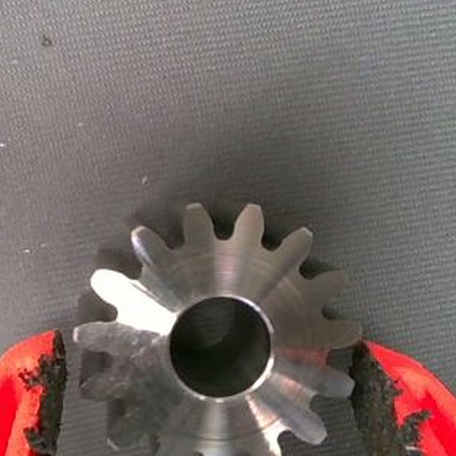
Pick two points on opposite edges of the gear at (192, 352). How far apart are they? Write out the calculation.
Actual size: about 3.8 cm
Endpoints: (80, 386), (322, 313)
Size in the image = sqrt((322 - 80)^2 + (386 - 313)^2) = 253 px
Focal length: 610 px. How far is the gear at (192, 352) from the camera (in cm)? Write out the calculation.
Distance from the camera = focal length * actual size / size in the image = 610 * 3.8 / 253 = 9.2 cm
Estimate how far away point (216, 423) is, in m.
0.088
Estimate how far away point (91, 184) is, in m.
0.108
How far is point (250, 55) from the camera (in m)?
0.109
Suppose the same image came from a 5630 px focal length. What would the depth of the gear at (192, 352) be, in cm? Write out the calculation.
Distance from the camera = focal length * actual size / size in the image = 5630 * 3.8 / 253 = 84.6 cm
